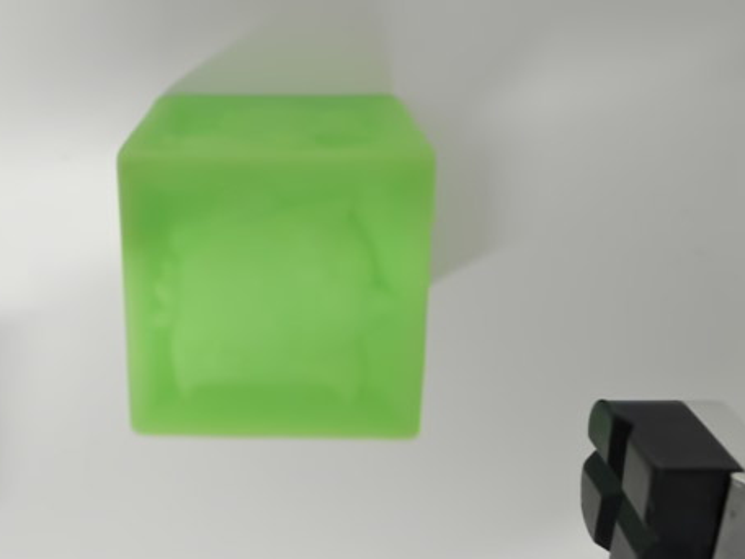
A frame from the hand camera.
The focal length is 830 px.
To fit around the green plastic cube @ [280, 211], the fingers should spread 5 cm.
